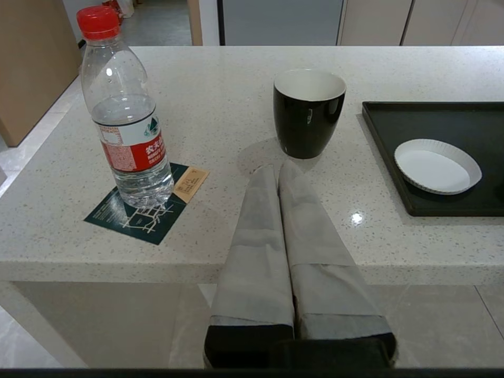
Would it be false to say the mug seen at [309, 90] is to the left of the bottle seen at [119, 102] from the camera's view?

yes

When painting this scene from back to front, would the mug seen at [309, 90] be painted after the bottle seen at [119, 102]?

no

Looking at this photo directly, which side of the picture is the bottle seen at [119, 102] on, left or right?

left

